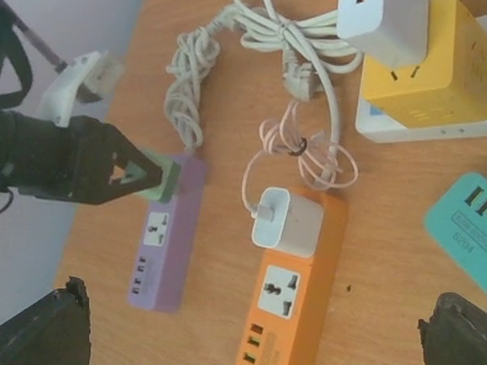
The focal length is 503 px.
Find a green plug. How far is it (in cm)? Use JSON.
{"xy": [168, 177], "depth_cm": 48.2}
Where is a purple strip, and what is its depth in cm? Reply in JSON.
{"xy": [166, 237], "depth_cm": 49.4}
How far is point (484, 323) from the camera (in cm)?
7.7
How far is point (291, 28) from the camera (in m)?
0.472
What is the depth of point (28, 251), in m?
0.715
